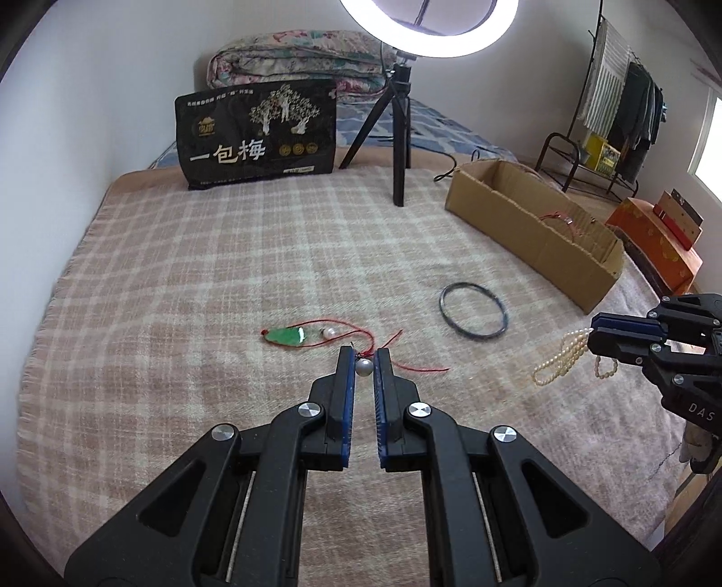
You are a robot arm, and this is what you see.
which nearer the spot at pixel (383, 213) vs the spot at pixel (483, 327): spot at pixel (483, 327)
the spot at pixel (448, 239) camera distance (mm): 317
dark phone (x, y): No dark phone in view.
